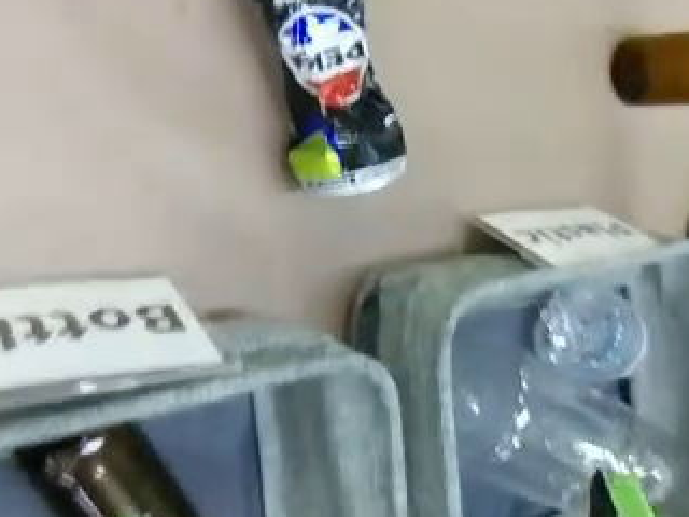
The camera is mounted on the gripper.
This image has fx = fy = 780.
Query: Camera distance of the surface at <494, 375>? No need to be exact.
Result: 0.49 metres
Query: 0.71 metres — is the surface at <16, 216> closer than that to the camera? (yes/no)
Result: yes
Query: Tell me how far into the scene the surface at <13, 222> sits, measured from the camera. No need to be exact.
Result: 0.32 metres
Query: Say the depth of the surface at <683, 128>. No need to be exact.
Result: 0.61 metres
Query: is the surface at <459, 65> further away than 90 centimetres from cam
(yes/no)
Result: no
